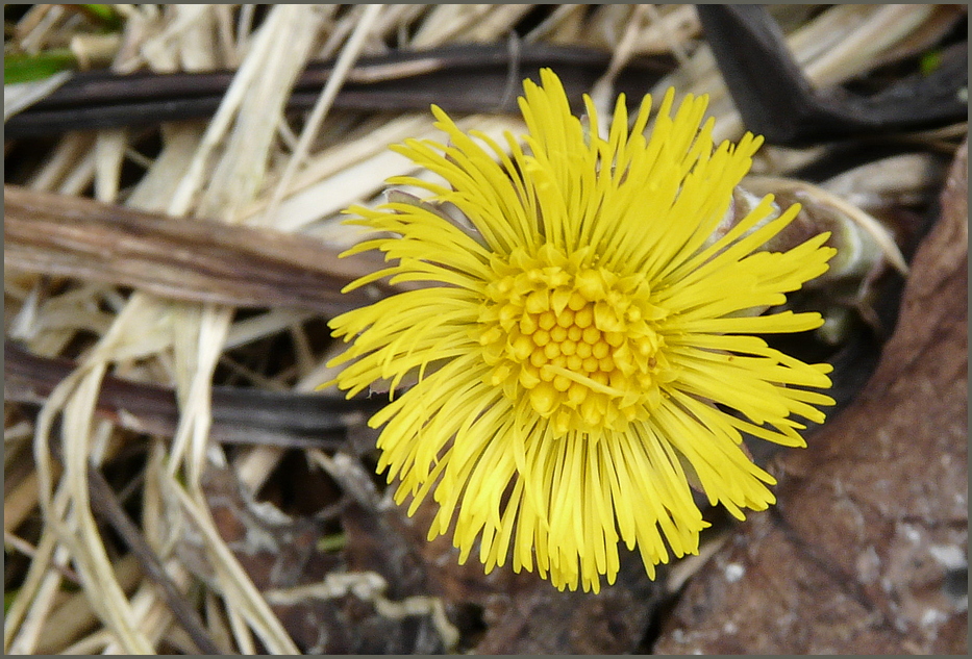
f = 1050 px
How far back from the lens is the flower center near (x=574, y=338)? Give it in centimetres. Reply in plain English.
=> The flower center near (x=574, y=338) sits about 5.5 centimeters away.
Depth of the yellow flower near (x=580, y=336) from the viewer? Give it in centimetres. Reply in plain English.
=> About 5.5 centimeters from the camera.
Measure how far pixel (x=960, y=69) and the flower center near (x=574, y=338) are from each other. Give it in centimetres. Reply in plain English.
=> 3.6 centimeters
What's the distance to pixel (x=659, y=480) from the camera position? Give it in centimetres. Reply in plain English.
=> The depth is 5.7 centimeters.
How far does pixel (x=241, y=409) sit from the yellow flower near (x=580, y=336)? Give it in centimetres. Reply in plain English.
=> About 2.8 centimeters apart.
